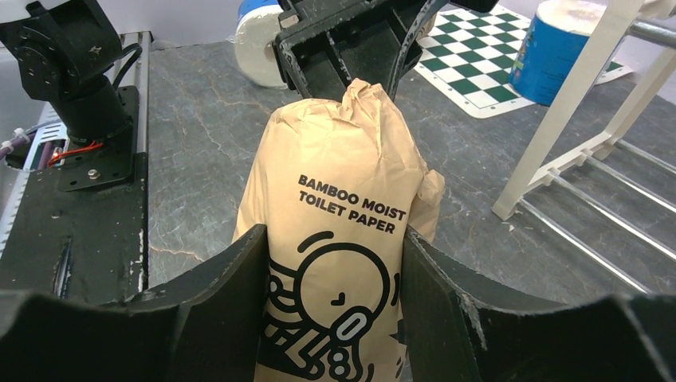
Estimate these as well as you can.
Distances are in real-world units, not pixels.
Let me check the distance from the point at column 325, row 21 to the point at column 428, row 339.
Roughly 15.1 centimeters.
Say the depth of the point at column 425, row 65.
Roughly 55.2 centimeters.
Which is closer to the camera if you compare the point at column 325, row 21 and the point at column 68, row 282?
The point at column 325, row 21.
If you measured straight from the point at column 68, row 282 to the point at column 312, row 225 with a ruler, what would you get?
Roughly 27.6 centimeters.
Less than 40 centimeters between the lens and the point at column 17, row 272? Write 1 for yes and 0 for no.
1
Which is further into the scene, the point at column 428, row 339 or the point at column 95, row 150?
The point at column 95, row 150.
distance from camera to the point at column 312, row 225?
Roughly 12.3 centimeters.
